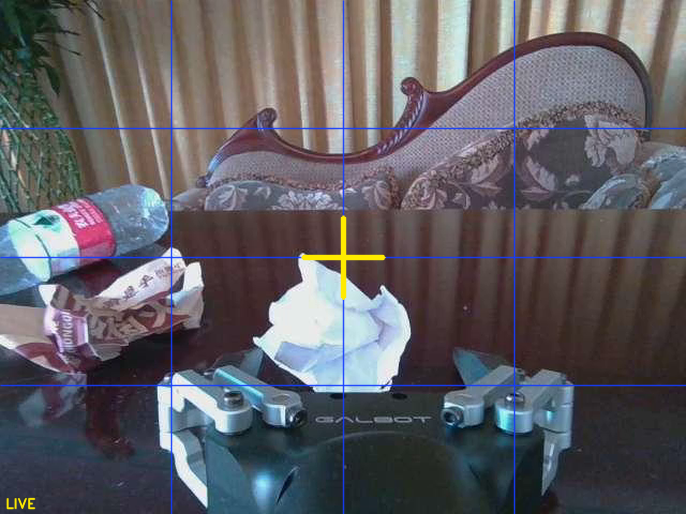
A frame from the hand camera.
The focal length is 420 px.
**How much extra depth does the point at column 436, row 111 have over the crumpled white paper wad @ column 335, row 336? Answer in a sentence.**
The depth gap between the crumpled white paper wad @ column 335, row 336 and the farther point at column 436, row 111 is 134.5 cm.

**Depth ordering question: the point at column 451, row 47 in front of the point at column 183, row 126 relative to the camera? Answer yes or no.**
yes

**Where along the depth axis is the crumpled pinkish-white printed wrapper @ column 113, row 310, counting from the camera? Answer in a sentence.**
The camera is separated from the crumpled pinkish-white printed wrapper @ column 113, row 310 by 23.1 cm.

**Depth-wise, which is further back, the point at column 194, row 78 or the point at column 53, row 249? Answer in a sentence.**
Of the point at column 194, row 78 and the point at column 53, row 249, the one farther from the camera is the point at column 194, row 78.

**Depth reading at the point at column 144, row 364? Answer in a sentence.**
Relative to the camera, the point at column 144, row 364 sits at a depth of 23.7 cm.

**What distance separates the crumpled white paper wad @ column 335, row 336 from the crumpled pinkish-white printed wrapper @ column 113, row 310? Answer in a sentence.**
The estimated distance from the crumpled pinkish-white printed wrapper @ column 113, row 310 to the crumpled white paper wad @ column 335, row 336 is 12.7 cm.

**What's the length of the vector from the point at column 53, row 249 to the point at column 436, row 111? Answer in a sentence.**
The point at column 53, row 249 and the point at column 436, row 111 are 145.5 cm apart.

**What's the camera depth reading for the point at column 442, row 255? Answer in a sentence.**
The distance from the camera to the point at column 442, row 255 is 35.9 cm.

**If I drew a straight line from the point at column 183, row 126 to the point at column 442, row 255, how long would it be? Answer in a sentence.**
The vector from the point at column 183, row 126 to the point at column 442, row 255 has a length of 227.2 cm.

